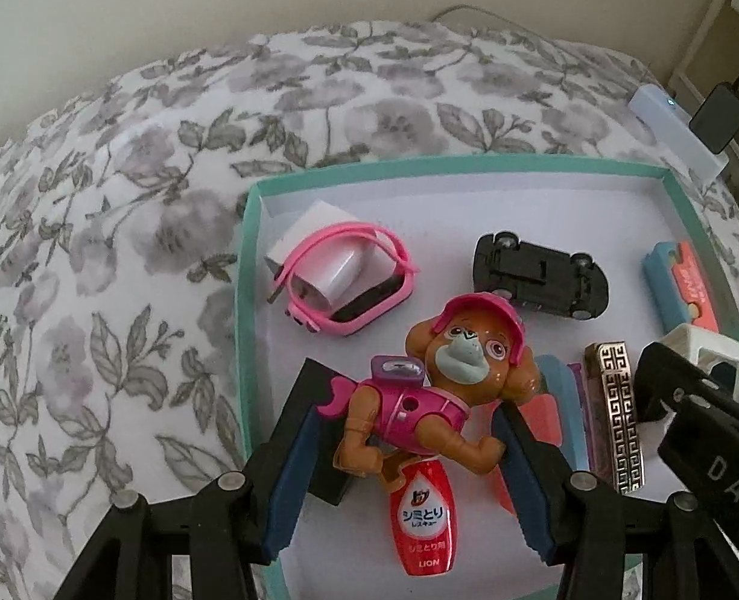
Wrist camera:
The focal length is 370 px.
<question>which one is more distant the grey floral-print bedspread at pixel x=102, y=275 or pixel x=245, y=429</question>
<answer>The grey floral-print bedspread at pixel x=102, y=275.</answer>
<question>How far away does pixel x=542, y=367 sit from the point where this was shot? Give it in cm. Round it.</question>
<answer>15 centimeters.</answer>
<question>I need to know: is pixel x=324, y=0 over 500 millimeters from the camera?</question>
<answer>No.</answer>
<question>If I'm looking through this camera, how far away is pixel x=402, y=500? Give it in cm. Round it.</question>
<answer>14 centimeters.</answer>
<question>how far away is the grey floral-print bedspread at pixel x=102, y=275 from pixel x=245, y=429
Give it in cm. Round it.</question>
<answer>17 centimeters.</answer>
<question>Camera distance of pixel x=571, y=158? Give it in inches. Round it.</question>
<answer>8 inches.</answer>
